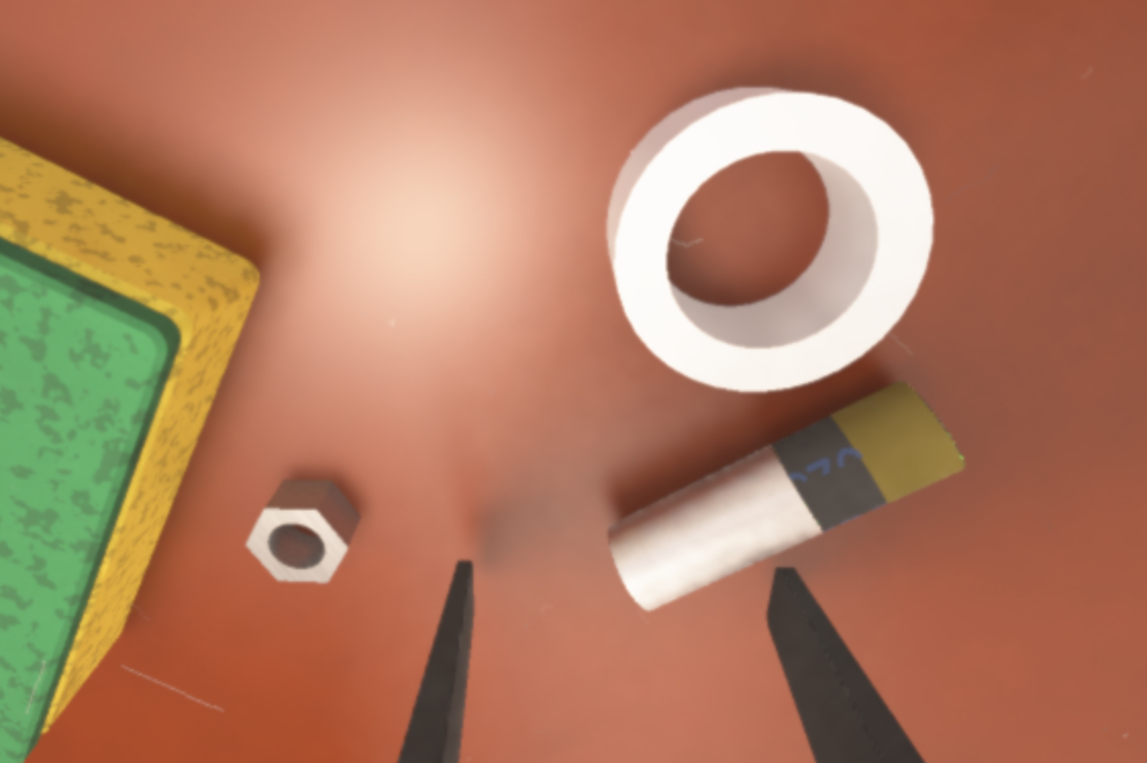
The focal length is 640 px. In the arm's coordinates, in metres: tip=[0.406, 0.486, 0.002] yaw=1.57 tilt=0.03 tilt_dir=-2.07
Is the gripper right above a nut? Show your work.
Nut: at (301, 547)
Spot straight below the gripper: (617, 557)
Error right in the picture ≈ -0.072 m
Error up in the picture ≈ 0.003 m
Picture right, in the arm's axes = (cos(yaw), sin(yaw)) = (cos(1.57), sin(1.57)) = (0.001, 1.000)
Picture up, in the arm's axes = (-sin(yaw), cos(yaw)) = (-1.000, 0.001)
Move = error right × picture right + error up × picture up = -0.072 × (0.001, 1.000) + 0.003 × (-1.000, 0.001) = (-0.003, -0.072) m
New position = tip + move = (0.406, 0.486) + (-0.003, -0.072) = (0.403, 0.414) m
Distance to move = √((-0.003)² + (-0.072)²) = 0.072 m
Lined up (within 0.02 m)? 0.072 ≥ 0.02, so no
